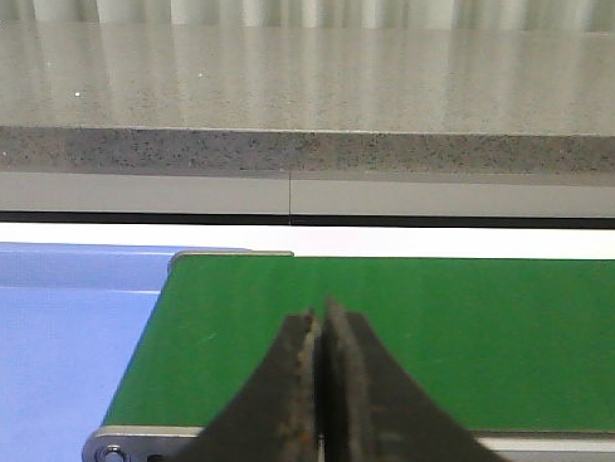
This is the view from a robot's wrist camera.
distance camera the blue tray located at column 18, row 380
0.395 m, roughly.
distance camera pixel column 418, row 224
0.593 m, roughly.
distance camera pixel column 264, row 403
0.084 m, roughly.
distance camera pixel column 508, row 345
0.316 m, roughly.
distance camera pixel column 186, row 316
0.343 m, roughly.
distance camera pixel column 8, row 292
0.483 m, roughly.
